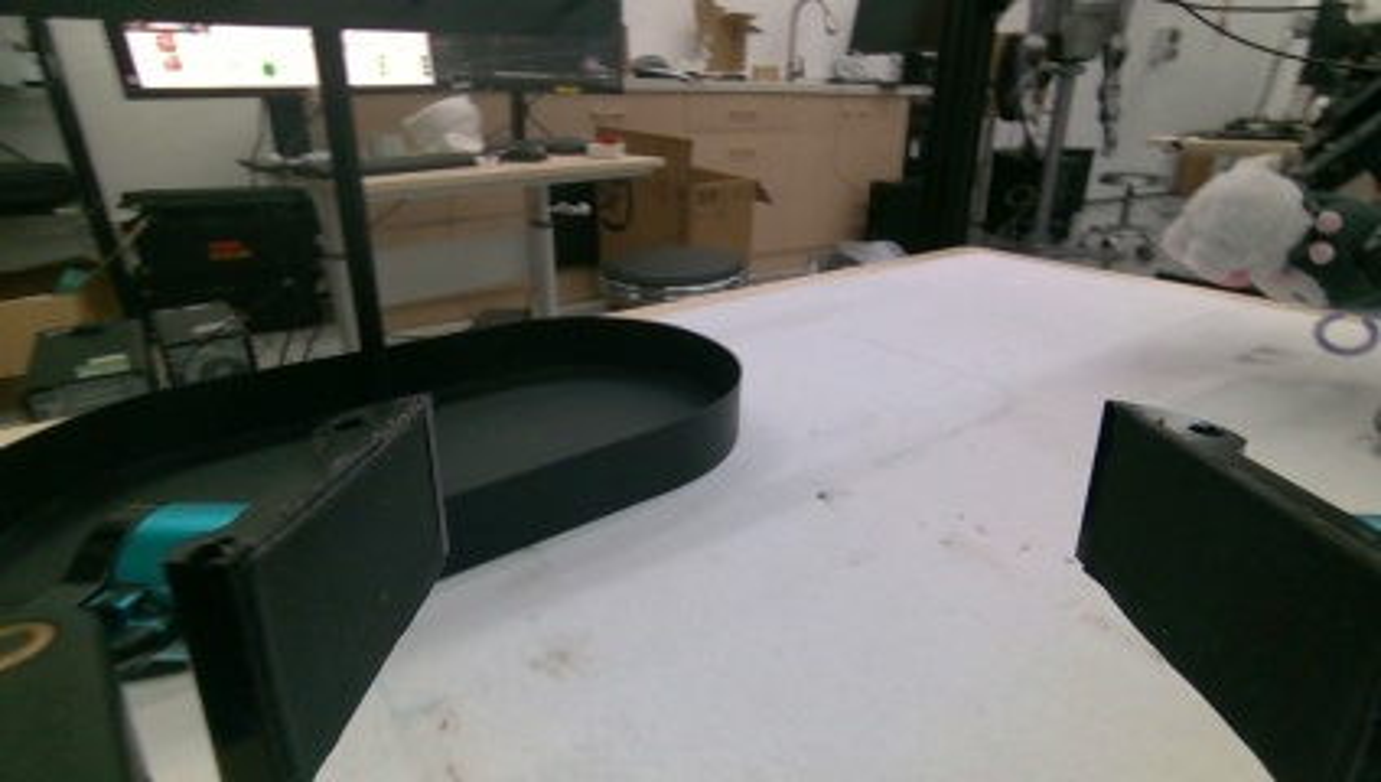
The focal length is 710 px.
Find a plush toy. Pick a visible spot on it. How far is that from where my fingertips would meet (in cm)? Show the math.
Where the fingertips would meet: at (751, 437), depth: about 11.4 cm
Plush toy: at (1281, 239), depth: about 33.8 cm
Ahead = object depth - fingertip depth = 33.8 - 11.4 = 22.4 cm
Right of the fingertips: about 27.5 cm
Down from the fingertips: about -8.0 cm
Distance = sqrt(ahead^2 + right^2 + down^2) = sqrt(22.4^2 + 27.5^2 + (-8.0)^2) = 36.4 cm
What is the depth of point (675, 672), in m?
0.197
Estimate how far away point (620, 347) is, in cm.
40.2
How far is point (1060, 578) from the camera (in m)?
0.235
